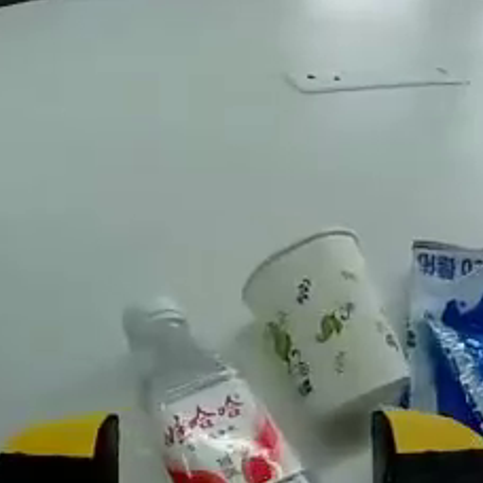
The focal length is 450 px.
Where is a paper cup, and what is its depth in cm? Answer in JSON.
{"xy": [310, 297], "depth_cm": 20.3}
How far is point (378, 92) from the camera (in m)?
0.515
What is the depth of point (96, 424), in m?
0.096
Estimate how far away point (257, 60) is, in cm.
55.8
